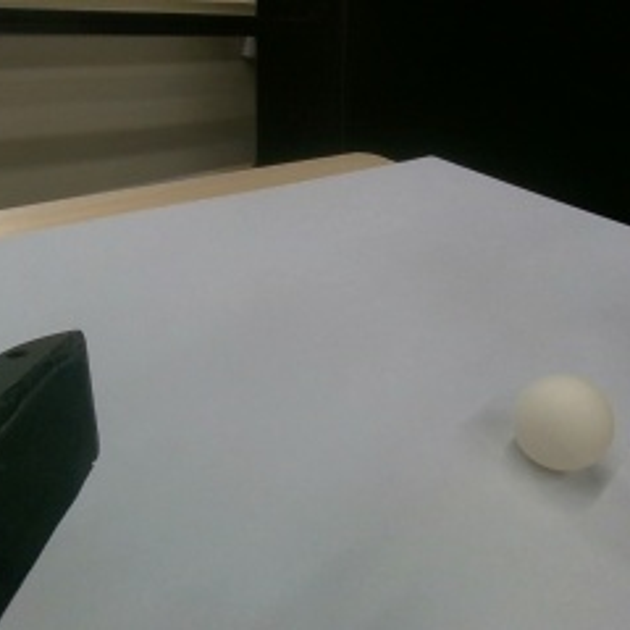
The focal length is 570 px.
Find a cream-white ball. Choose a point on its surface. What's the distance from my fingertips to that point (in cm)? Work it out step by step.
Where the fingertips would meet: pixel (355, 353), depth ~ 11.4 cm
Cream-white ball: pixel (563, 410), depth ~ 22.5 cm
Ahead = object depth - fingertip depth = 22.5 - 11.4 = 11.1 cm
Right of the fingertips ~ 9.2 cm
Down from the fingertips ~ 3.0 cm
Distance = sqrt(ahead**2 + right**2 + down**2) = sqrt(11.1**2 + 9.2**2 + 3.0**2) = 14.7 cm
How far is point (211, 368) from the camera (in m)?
0.282
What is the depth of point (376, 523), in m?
0.212
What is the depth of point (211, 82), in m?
1.676
